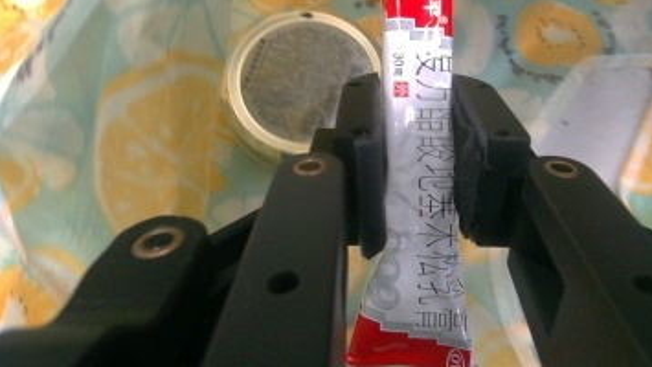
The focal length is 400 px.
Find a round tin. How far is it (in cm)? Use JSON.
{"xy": [296, 81], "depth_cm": 15.9}
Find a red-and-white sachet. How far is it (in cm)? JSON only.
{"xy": [415, 202], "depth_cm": 8.8}
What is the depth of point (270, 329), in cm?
4.7
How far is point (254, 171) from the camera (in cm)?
16.8
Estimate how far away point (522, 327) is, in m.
0.14
